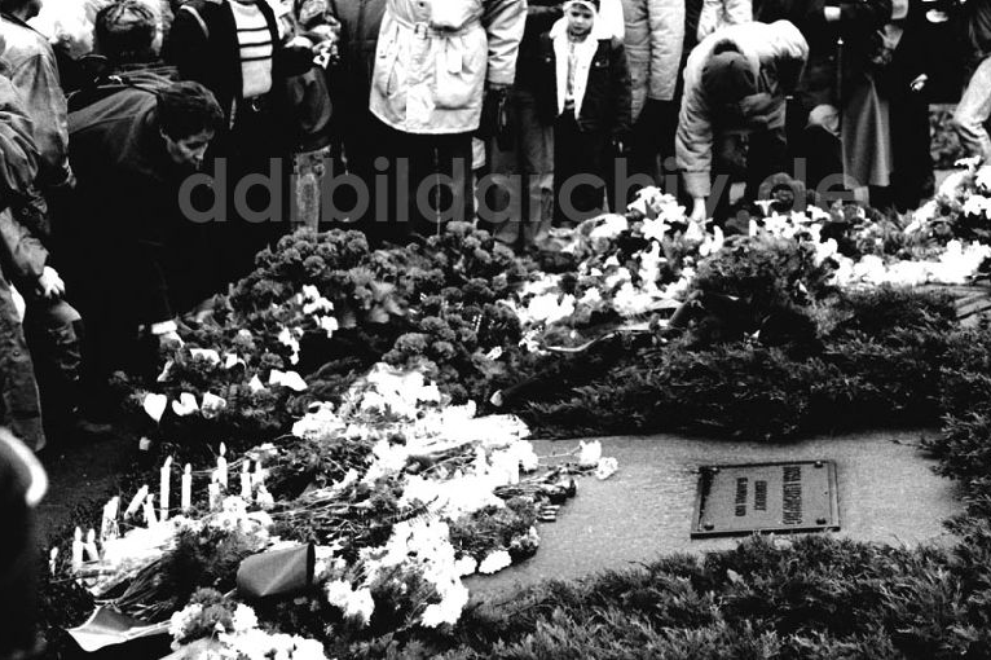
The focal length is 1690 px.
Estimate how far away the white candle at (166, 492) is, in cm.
589.1
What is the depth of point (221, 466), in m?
6.01
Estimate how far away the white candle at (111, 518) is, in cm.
574.4
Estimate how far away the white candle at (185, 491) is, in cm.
589.5
